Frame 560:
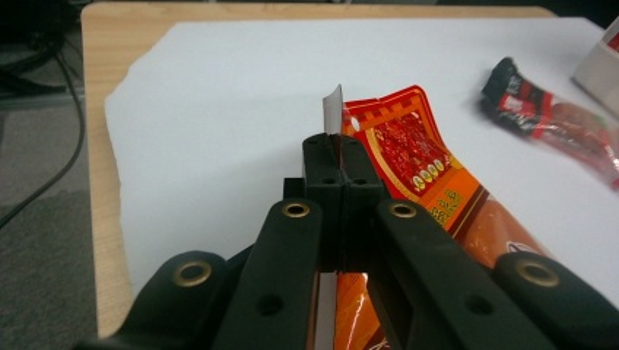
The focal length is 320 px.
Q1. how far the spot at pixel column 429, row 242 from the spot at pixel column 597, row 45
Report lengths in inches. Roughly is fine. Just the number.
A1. 19

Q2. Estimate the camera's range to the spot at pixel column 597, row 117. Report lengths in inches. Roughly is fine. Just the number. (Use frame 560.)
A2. 13

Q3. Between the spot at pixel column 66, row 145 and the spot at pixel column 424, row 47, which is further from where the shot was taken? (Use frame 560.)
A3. spot at pixel column 66, row 145

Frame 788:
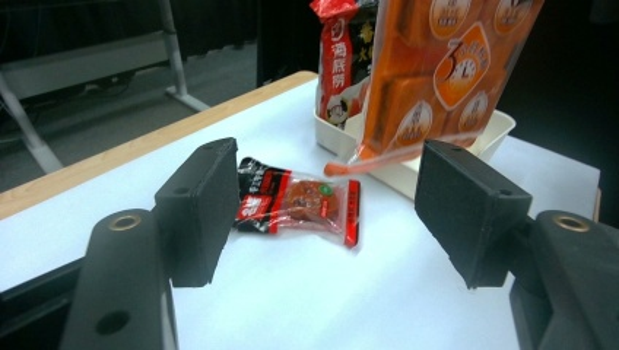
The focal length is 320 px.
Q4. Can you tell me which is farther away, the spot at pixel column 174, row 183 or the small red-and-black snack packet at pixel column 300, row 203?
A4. small red-and-black snack packet at pixel column 300, row 203

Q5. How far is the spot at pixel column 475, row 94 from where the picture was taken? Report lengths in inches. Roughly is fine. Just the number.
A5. 10

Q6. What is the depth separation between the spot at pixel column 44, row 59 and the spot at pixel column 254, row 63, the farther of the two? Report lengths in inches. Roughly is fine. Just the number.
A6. 42

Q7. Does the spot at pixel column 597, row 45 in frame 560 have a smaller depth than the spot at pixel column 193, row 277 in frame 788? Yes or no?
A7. no

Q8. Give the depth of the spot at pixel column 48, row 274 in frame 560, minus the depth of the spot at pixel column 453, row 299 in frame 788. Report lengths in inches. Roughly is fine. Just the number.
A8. 17

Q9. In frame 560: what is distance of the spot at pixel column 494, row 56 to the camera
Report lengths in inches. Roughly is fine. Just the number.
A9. 16

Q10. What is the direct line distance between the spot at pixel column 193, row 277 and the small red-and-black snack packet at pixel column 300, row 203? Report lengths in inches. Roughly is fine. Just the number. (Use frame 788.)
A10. 11

